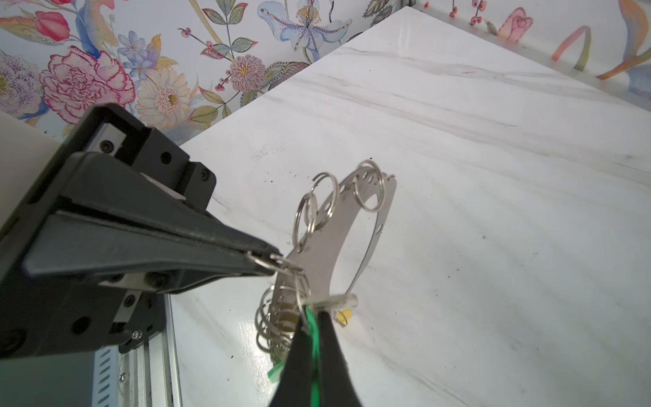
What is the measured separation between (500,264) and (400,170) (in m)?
0.17

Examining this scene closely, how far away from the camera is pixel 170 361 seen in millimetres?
315

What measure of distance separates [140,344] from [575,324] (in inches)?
20.69

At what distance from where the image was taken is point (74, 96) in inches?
16.50

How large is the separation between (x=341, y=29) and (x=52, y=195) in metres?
0.68

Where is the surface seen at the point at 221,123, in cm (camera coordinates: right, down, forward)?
(-24.3, -17.5, 52.7)

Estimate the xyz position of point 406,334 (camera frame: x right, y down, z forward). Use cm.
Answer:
(9.1, 13.8, 27.6)

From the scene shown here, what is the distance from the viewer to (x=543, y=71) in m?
0.40

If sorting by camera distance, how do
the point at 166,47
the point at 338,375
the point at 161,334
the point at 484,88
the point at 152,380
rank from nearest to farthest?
the point at 338,375 → the point at 152,380 → the point at 161,334 → the point at 484,88 → the point at 166,47

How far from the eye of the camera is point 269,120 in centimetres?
49.4

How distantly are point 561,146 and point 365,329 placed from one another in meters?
0.35

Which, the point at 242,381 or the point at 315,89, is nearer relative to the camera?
the point at 242,381

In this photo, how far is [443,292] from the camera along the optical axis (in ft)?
0.94

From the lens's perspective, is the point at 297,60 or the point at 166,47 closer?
the point at 166,47

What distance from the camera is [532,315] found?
0.861 feet

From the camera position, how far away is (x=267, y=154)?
1.476 feet

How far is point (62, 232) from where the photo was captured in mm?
77

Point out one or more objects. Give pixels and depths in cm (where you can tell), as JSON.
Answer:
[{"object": "worktop", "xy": [494, 170], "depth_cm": 34.0}, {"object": "keyring", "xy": [311, 212]}]
